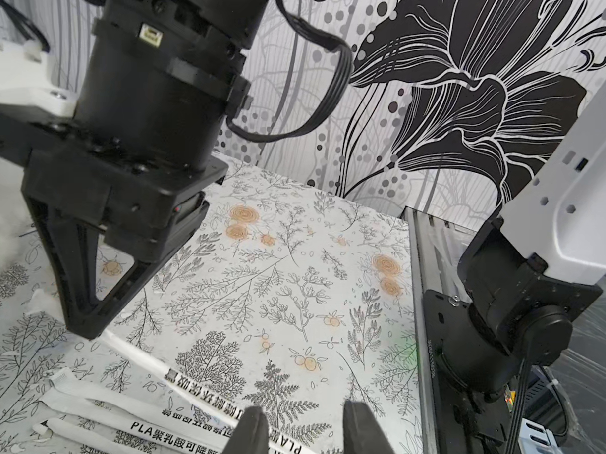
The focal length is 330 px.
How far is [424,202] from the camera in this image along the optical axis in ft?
1.979

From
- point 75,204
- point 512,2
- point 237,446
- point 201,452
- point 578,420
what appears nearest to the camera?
point 237,446

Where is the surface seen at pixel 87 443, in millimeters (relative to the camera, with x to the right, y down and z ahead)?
(-138, 130, 213)

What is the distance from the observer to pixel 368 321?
36.8cm

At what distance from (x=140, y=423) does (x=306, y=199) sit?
369 mm

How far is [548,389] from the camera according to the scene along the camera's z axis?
34.8 centimetres

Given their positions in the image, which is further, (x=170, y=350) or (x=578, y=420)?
(x=578, y=420)

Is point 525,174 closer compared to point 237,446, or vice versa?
point 237,446

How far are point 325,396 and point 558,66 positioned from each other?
0.514 metres

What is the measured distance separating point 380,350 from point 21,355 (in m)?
0.302

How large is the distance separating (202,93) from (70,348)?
23.3cm

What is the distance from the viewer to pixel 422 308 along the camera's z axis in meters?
0.409

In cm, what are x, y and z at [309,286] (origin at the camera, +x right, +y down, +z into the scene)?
(0.8, 6.4, 38.6)

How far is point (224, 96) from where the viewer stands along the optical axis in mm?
140

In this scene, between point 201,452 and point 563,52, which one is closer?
point 201,452

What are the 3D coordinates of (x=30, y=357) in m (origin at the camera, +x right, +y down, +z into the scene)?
(-0.200, 0.090, 0.245)

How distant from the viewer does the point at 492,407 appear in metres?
0.305

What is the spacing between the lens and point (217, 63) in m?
0.132

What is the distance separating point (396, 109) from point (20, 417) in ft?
1.804

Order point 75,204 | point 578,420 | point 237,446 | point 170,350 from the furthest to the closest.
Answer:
point 578,420
point 170,350
point 75,204
point 237,446

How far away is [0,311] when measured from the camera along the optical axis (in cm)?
26.5

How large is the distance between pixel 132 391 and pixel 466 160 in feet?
1.785

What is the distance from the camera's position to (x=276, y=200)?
51.2cm
